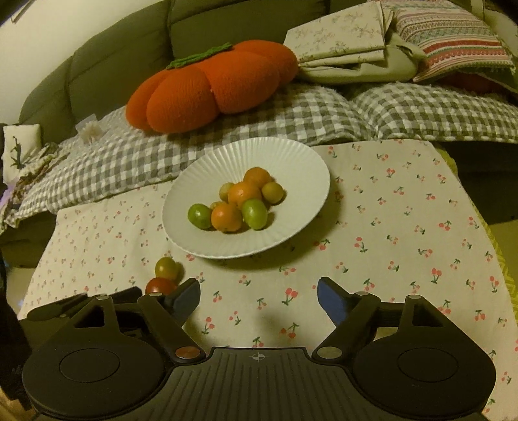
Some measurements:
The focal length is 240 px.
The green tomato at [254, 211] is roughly 27 millimetres across.
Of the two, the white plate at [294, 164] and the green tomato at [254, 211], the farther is the white plate.
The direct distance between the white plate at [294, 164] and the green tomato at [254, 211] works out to 100 millimetres.
